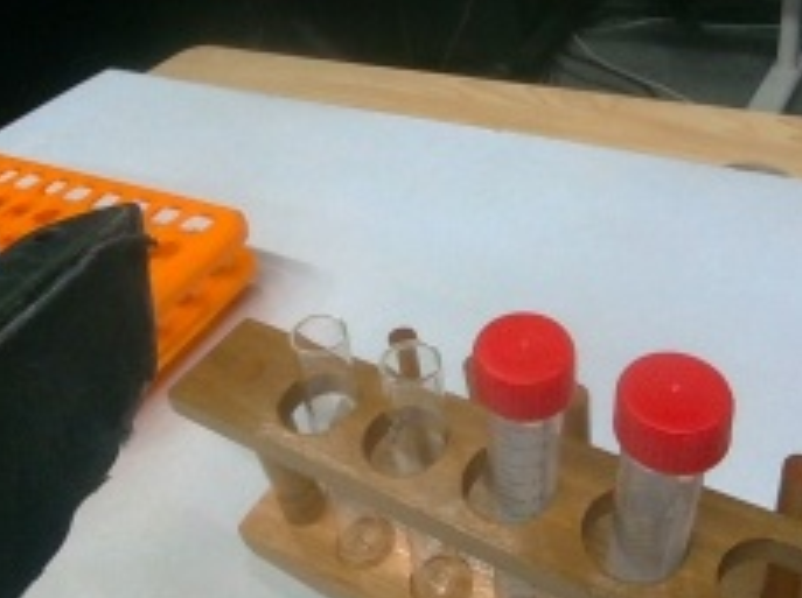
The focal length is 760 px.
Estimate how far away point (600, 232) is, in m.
0.39
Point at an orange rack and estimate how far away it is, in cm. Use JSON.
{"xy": [26, 194], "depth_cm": 41.6}
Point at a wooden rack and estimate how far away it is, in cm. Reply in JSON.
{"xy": [761, 550], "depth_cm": 16.0}
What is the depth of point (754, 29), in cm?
193.2
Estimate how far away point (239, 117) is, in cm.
56.1
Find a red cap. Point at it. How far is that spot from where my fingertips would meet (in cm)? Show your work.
Where the fingertips would meet: pixel (503, 235), depth: about 11.2 cm
Red cap: pixel (674, 396), depth: about 13.6 cm
Ahead = object depth - fingertip depth = 13.6 - 11.2 = 2.4 cm
Right of the fingertips: about 3.2 cm
Down from the fingertips: about 3.0 cm
Straight-line distance = sqrt(ahead^2 + right^2 + down^2) = sqrt(2.4^2 + 3.2^2 + 3.0^2) = 5.0 cm
